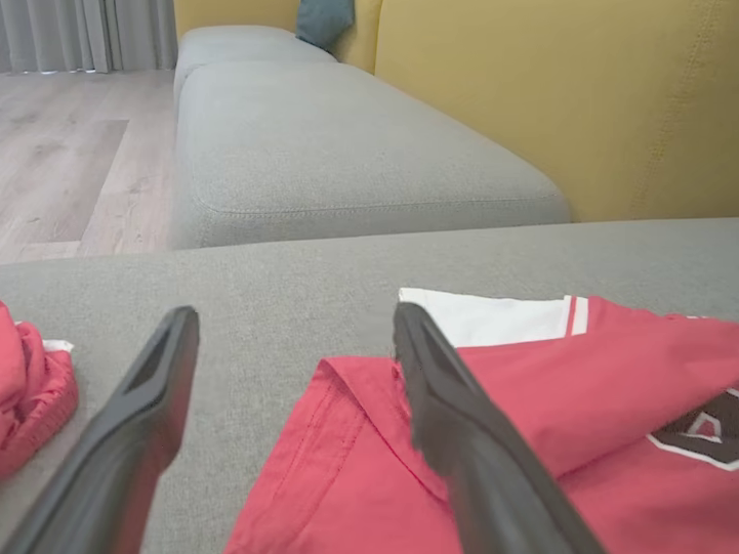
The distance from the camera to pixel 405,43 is 138.8 cm.
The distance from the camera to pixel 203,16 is 251.4 cm.
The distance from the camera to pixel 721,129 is 68.9 cm.
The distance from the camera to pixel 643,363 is 26.4 cm.
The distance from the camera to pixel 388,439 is 25.8 cm.
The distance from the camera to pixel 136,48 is 321.6 cm.
